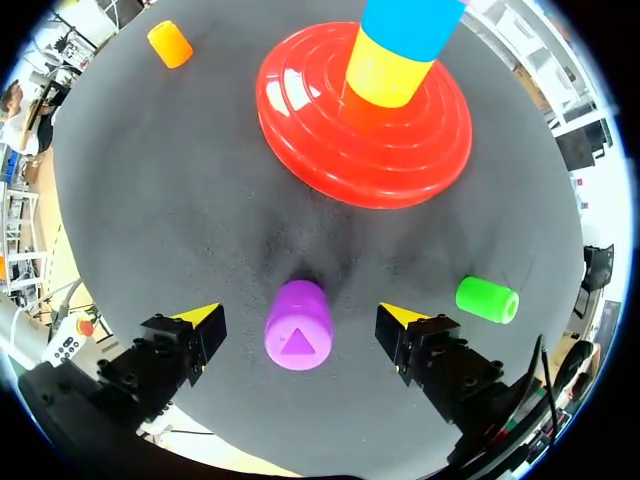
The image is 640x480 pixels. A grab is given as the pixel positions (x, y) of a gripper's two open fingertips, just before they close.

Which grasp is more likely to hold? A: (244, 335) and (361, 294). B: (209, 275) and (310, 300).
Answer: A

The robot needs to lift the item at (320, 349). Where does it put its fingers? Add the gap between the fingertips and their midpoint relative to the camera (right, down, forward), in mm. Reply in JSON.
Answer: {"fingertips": [[254, 310], [346, 319]], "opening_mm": 52, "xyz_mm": [-4, 46, 112]}

